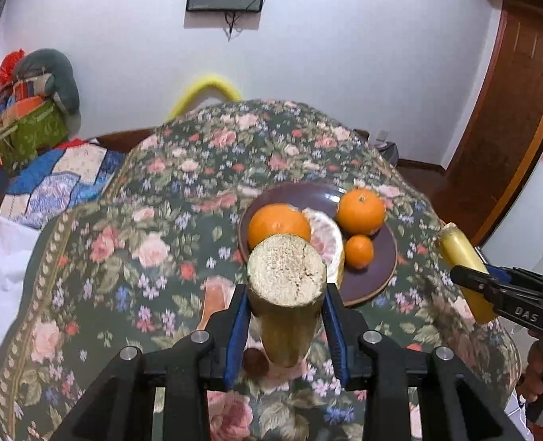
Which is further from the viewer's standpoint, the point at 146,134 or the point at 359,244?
the point at 146,134

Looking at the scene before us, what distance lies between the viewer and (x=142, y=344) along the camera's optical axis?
0.532ft

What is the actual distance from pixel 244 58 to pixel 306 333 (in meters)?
1.435

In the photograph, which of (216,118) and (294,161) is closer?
(294,161)

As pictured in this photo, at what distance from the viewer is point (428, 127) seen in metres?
1.652

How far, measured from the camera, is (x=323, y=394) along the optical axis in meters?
0.156

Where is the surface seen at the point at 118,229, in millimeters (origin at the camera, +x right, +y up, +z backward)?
(-188, -9, -259)

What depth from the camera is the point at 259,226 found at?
0.237m

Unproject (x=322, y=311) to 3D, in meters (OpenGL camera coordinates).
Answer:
(0.022, -0.040, -0.101)

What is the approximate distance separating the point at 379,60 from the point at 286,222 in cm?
159.7

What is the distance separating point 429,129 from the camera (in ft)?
5.477

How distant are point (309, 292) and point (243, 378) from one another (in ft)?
0.426

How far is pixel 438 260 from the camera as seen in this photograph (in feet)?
0.999

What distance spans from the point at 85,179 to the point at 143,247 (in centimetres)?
64.4

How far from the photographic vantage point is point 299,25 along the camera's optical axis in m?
1.051

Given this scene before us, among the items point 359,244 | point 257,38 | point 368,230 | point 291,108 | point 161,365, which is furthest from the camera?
point 257,38

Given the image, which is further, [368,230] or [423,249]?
[423,249]

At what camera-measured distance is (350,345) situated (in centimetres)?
7.0

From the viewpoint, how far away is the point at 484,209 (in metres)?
1.465

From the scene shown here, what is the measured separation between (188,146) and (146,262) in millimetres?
367

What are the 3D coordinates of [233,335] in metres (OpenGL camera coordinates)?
(-0.014, -0.040, -0.079)

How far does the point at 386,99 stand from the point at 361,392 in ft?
5.890

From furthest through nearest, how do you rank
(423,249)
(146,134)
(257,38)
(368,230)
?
(257,38), (146,134), (423,249), (368,230)
